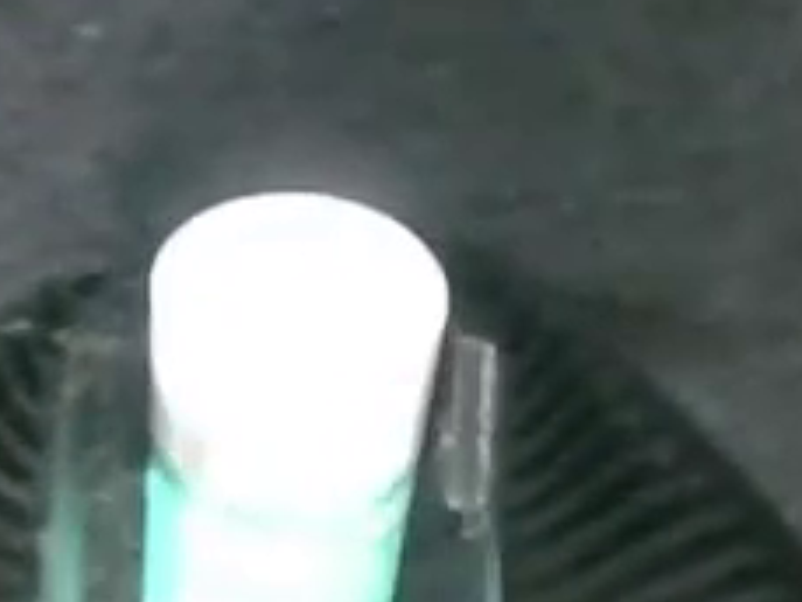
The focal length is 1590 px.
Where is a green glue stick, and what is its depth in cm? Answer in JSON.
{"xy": [299, 306], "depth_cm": 11.5}
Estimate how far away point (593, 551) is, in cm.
9.7
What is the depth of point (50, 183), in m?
0.114
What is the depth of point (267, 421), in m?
0.113
